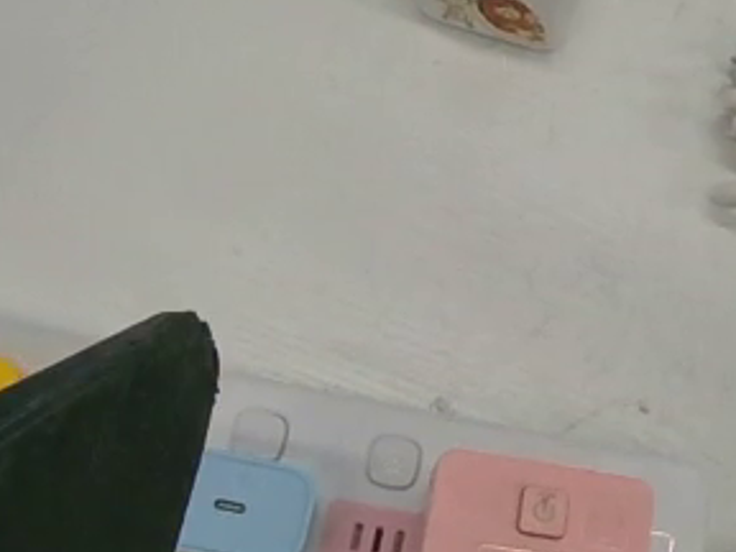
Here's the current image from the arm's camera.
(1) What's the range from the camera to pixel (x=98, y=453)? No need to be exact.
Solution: 12 cm
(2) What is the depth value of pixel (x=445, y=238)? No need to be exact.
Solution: 41 cm
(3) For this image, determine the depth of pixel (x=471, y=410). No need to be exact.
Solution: 39 cm
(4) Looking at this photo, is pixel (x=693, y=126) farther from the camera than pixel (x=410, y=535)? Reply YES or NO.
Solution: YES
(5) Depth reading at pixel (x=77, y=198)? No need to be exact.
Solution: 41 cm
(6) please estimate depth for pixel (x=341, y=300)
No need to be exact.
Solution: 40 cm
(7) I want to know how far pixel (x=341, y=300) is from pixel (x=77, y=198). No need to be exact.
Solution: 10 cm
